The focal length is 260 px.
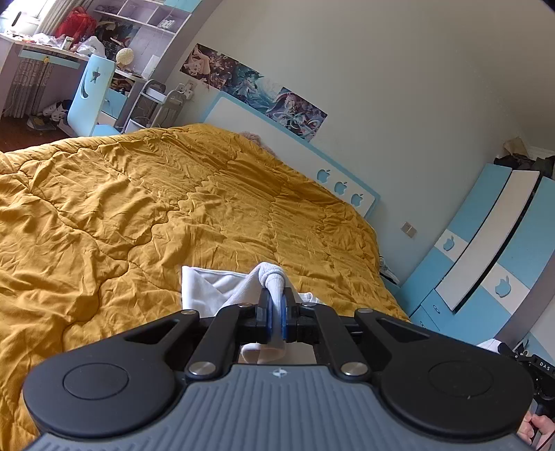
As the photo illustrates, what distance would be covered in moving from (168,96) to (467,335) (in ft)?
8.583

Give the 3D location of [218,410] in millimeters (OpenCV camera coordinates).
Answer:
(-13, 39, 45)

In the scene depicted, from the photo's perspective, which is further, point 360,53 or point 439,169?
point 439,169

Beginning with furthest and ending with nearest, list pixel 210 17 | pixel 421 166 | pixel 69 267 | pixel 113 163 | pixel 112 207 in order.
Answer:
pixel 421 166
pixel 210 17
pixel 113 163
pixel 112 207
pixel 69 267

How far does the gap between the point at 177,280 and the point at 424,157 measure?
2250 millimetres

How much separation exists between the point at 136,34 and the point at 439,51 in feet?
8.869

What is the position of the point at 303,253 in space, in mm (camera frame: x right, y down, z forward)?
(101, 92, 1080)

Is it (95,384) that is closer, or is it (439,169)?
(95,384)

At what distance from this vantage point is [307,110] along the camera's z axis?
185.7 centimetres

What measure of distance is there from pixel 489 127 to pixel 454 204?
36.92 inches

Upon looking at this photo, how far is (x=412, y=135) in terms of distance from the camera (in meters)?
1.909

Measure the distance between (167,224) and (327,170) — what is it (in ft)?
5.291

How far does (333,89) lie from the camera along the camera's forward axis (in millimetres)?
1794

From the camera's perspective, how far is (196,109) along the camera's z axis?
1.820m

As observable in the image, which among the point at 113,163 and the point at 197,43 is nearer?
the point at 113,163

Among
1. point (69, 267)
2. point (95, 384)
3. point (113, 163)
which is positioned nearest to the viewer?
point (95, 384)

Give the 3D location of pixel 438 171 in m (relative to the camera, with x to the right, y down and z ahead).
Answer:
(1.454, -0.554, 2.011)

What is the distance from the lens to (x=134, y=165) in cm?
75.2

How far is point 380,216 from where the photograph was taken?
7.057 feet

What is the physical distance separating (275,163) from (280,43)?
3.396 feet

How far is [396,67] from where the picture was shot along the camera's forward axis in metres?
1.695

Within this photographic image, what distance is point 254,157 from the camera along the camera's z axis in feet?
5.215

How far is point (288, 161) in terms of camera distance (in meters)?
1.930
